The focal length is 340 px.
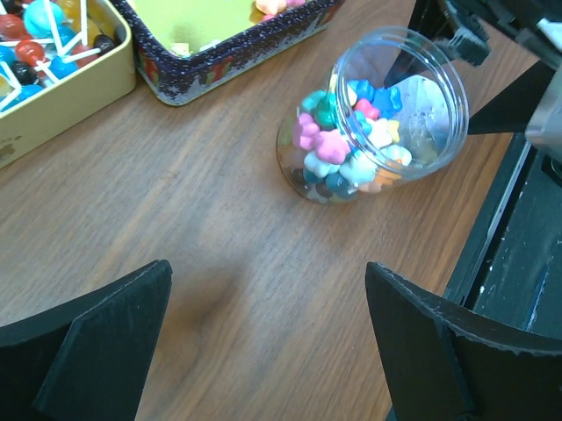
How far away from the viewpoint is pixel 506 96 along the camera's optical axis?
0.283 metres

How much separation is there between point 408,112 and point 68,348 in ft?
0.674

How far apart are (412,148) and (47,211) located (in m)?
0.221

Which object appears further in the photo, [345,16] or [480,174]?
[480,174]

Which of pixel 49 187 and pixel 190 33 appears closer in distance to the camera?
pixel 49 187

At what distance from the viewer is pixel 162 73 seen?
201mm

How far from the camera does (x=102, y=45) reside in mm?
212

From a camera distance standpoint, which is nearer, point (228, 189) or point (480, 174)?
point (228, 189)

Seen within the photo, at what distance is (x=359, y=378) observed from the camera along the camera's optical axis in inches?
10.10

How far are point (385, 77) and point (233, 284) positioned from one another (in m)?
0.166

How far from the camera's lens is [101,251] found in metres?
0.208

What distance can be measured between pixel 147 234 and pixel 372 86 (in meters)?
0.171

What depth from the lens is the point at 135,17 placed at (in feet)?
0.595

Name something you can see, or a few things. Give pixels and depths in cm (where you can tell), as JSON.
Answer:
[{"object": "clear jar", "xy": [430, 105]}, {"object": "brown table", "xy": [219, 263], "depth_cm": 23.3}]

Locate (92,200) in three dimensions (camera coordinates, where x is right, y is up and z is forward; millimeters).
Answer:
(-120, 8, 211)

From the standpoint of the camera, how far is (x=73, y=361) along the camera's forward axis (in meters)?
0.079

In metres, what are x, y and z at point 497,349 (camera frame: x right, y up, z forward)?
(0.038, -0.024, 0.060)

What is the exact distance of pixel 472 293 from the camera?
0.309 meters
